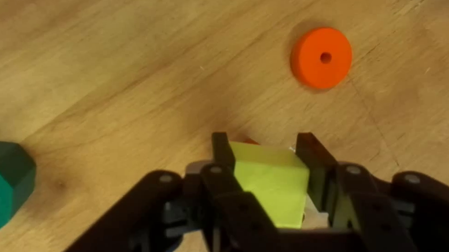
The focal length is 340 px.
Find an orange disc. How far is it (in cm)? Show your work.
Pixel: (323, 53)
Opposite edges: (300, 80), (344, 36)
Size in the image = √((344 - 300)² + (80 - 36)²) = 62 px
Real size ≈ 3.7 cm
Depth = focal length × real size / size in the image = 340 × 3.7 / 62 = 20.3 cm
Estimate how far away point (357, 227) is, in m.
0.089
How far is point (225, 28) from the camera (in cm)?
19.7
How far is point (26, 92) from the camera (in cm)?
17.9
